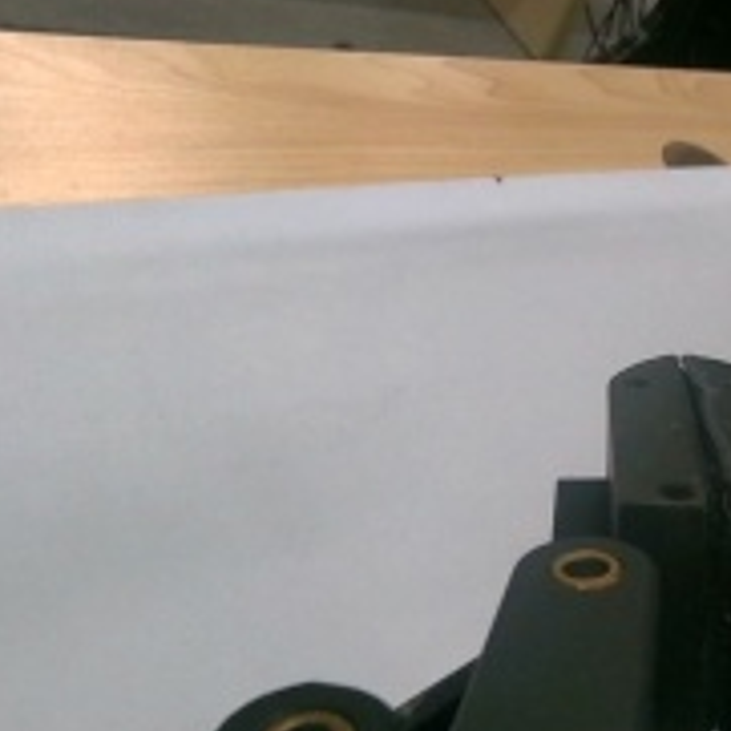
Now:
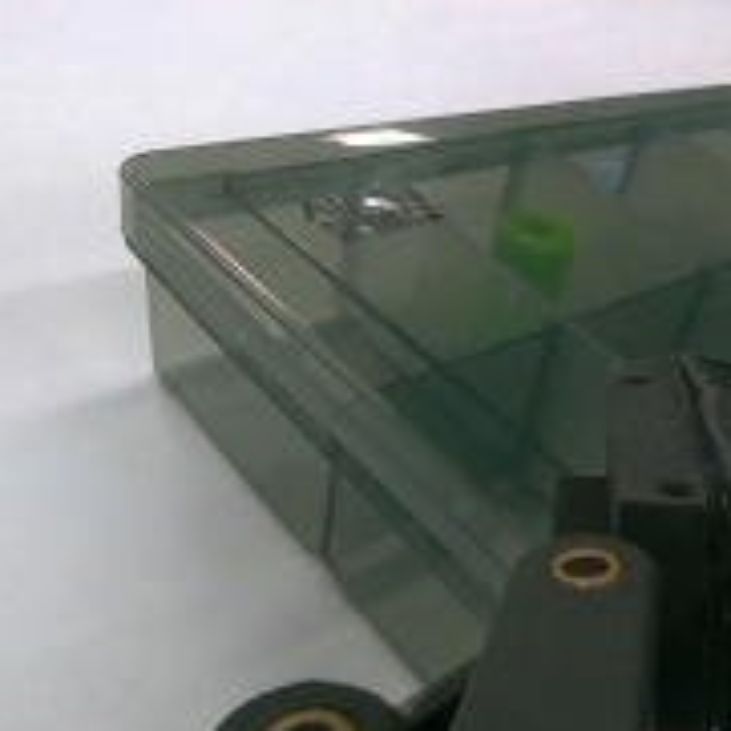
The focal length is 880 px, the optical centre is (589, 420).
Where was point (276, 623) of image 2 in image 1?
out of view
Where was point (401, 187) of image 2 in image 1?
out of view
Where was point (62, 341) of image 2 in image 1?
out of view
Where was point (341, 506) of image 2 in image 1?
out of view
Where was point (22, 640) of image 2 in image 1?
out of view
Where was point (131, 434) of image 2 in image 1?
out of view
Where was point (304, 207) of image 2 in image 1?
out of view
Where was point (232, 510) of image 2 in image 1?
out of view
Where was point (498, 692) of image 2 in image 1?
on the gripper
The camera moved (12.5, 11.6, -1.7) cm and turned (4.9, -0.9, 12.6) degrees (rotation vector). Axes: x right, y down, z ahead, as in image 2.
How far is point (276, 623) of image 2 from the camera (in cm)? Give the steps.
Match in image 1: out of view, so can't triangulate
Estimated depth ≈ 14.6 cm
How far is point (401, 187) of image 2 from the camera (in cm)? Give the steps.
Match in image 1: out of view, so can't triangulate
Estimated depth ≈ 18.9 cm
